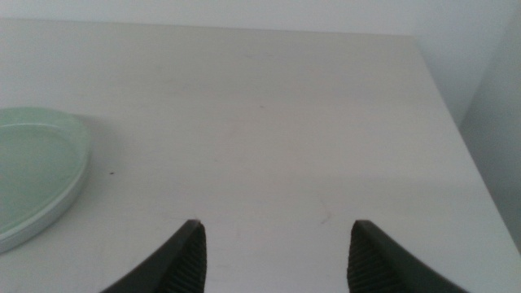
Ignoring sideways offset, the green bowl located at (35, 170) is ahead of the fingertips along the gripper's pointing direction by 22 cm.
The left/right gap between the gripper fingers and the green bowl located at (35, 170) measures 22 cm to the left.
